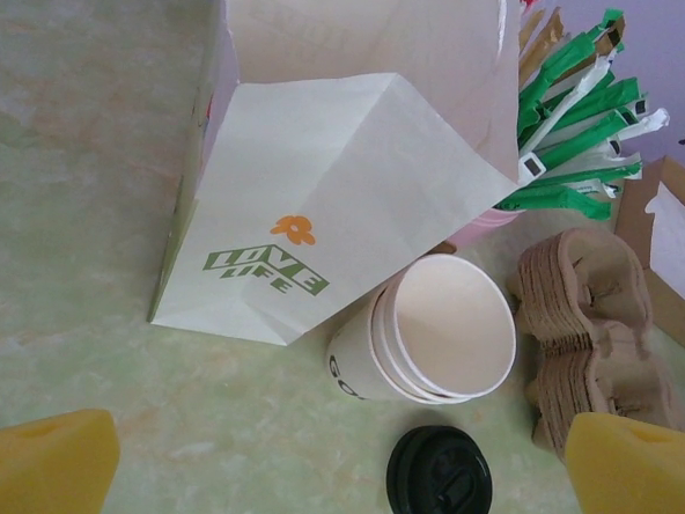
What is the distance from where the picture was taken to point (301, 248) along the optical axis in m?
0.241

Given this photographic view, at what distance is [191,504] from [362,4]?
0.361 meters

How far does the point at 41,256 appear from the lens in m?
0.323

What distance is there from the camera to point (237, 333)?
0.352 meters

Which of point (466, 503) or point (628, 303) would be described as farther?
point (628, 303)

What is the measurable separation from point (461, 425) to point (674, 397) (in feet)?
0.611

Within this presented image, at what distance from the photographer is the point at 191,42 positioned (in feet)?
1.465

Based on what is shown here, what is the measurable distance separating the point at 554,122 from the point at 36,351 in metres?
0.381

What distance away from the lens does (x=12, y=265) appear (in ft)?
1.030

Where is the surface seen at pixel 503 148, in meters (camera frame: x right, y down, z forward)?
(0.057, -0.038, 0.160)

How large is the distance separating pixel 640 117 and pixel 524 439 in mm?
300

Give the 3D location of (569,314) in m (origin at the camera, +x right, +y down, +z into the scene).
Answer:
(0.197, 0.050, 0.394)

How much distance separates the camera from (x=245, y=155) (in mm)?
154

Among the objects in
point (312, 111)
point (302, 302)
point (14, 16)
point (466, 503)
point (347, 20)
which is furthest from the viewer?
point (14, 16)

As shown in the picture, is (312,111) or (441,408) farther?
(441,408)

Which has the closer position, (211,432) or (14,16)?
(211,432)

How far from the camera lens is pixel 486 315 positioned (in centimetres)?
30.3

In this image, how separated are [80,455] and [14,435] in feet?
0.037

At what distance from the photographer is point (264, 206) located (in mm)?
202

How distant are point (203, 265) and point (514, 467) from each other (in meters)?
0.345

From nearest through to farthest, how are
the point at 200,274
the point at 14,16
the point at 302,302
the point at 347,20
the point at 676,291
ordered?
the point at 200,274, the point at 302,302, the point at 347,20, the point at 14,16, the point at 676,291

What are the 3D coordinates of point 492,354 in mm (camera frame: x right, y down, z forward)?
(96, 63, 292)

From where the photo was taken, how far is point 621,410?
40.8 centimetres
